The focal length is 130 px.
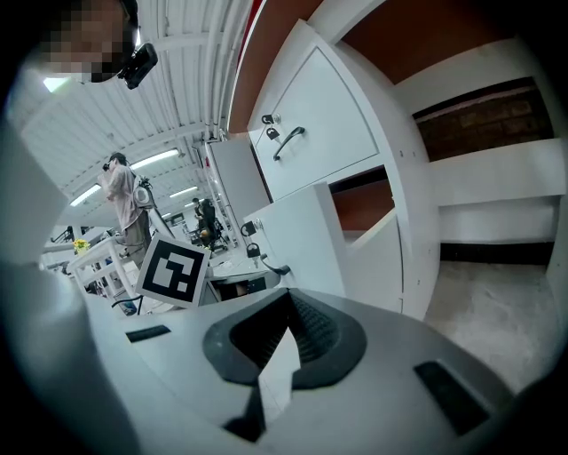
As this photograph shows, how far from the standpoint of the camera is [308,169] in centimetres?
22.2

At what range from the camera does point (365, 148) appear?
0.129m

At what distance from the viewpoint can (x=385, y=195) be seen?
0.909ft

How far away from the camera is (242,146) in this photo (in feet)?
5.076

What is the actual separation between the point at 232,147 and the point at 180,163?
3.262 m

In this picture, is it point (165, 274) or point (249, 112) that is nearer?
point (165, 274)

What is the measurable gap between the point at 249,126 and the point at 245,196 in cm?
129.0

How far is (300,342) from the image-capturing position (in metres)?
0.082

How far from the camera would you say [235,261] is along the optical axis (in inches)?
63.84

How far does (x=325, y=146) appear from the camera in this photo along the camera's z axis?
0.570ft

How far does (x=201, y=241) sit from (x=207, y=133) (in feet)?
7.526

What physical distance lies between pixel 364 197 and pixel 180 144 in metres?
4.034

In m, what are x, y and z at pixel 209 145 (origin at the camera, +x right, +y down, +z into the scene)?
(-0.947, -0.969, 1.362)

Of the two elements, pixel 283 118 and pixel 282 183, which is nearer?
pixel 283 118

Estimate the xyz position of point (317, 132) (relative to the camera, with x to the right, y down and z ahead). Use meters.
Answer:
(0.045, -0.137, 0.174)

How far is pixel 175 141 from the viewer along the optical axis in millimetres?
2299

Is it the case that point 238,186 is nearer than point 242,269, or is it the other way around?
point 242,269

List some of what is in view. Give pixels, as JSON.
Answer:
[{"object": "open drawer", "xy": [306, 235]}]
